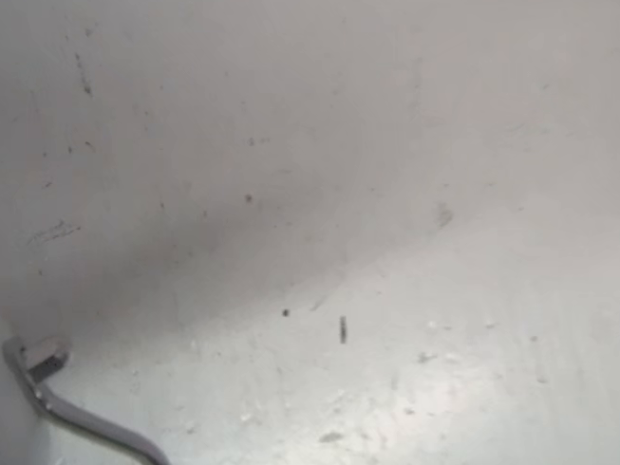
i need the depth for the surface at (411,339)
Maybe 18.7 cm.
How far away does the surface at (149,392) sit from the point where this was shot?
Roughly 16.2 cm from the viewpoint.
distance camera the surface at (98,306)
Roughly 15.6 cm from the viewpoint.
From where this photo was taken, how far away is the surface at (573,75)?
19.7 cm from the camera.
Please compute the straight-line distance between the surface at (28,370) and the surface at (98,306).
I get 1.9 cm.
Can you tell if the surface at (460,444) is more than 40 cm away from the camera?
nope
